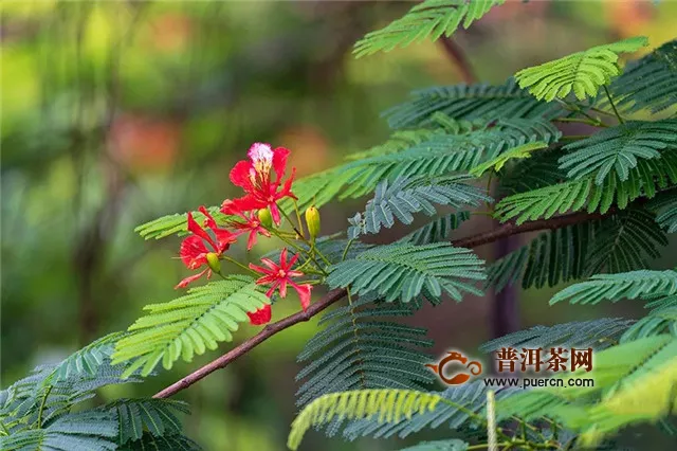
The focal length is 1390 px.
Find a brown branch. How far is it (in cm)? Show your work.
Position in the image: (341, 293)
Endpoints: (157, 395), (610, 211)
Apparent size = sqrt((610 - 157)^2 + (395 - 211)^2) = 489 px
Physical size ≈ 56.4 cm
Depth = focal length * physical size / apparent size = 1390 * 56.4 / 489 = 160.3 cm
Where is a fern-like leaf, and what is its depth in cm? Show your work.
Position in the image: (441, 416)
Endpoints: (346, 437), (517, 389)
Apparent size = sqrt((517 - 346)^2 + (437 - 389)^2) = 178 px
Physical size ≈ 18.3 cm
Depth = focal length * physical size / apparent size = 1390 * 18.3 / 178 = 142.9 cm
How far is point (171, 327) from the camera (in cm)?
146.4
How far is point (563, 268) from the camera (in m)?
1.888
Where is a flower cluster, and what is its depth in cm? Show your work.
Position in the image: (250, 223)
Endpoints: (250, 321), (260, 143)
Apparent size = sqrt((260 - 250)^2 + (321 - 143)^2) = 178 px
Physical size ≈ 20.9 cm
Depth = focal length * physical size / apparent size = 1390 * 20.9 / 178 = 163.2 cm
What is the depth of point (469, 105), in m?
2.027
